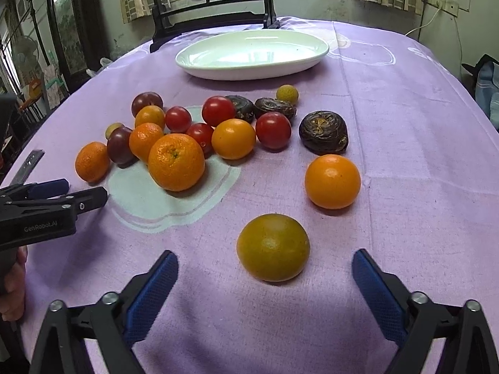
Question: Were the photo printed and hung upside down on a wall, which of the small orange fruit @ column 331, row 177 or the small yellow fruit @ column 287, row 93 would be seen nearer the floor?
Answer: the small yellow fruit

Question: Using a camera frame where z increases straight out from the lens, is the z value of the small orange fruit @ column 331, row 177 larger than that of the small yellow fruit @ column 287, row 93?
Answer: no

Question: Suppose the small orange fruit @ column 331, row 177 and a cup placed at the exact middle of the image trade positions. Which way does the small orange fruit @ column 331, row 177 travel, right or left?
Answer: left

